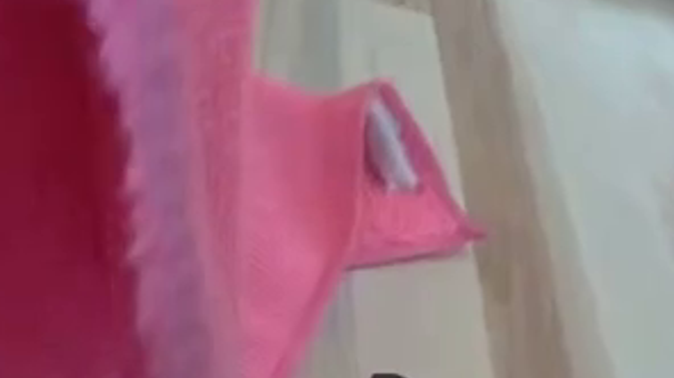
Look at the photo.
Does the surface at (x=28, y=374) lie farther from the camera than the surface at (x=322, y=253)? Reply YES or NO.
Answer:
NO.
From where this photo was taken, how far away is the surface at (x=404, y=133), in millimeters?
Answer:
Approx. 272 millimeters.
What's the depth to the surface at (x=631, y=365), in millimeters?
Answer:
Approx. 245 millimeters.
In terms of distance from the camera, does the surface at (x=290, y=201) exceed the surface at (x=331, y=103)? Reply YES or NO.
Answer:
NO.
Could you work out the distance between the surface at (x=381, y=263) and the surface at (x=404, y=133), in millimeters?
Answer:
Approx. 60 millimeters.
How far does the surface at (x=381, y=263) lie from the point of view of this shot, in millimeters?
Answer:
Approx. 230 millimeters.
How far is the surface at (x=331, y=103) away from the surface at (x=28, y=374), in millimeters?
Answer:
Approx. 156 millimeters.
